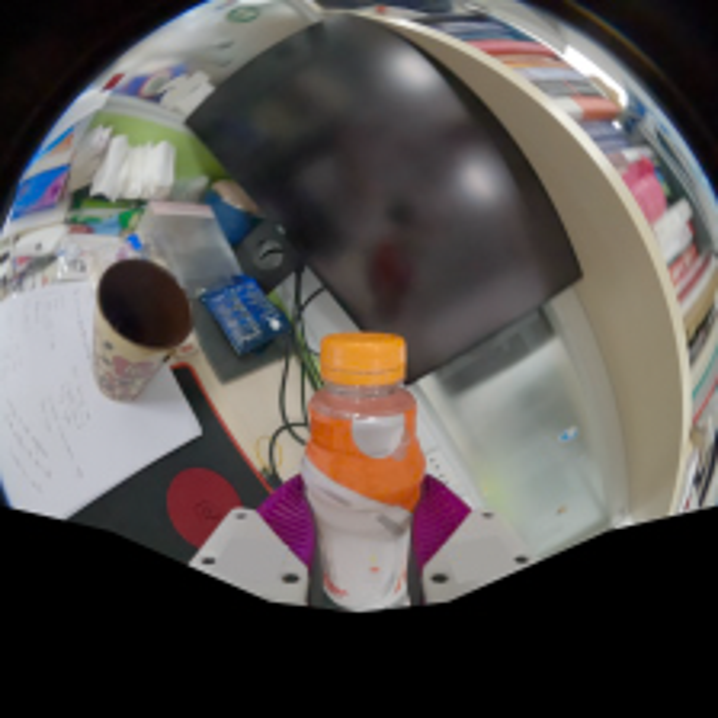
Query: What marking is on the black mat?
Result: A red circle
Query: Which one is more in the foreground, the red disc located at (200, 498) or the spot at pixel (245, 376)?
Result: red disc located at (200, 498)
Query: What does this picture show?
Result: A gripper with purple fingers holds an orange-capped bottle in front of a cluttered desk with a dark screen, a cup, papers and cables.
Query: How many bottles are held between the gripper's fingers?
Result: There is one bottle between the fingers.
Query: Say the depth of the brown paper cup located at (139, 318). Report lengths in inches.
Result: 7.7
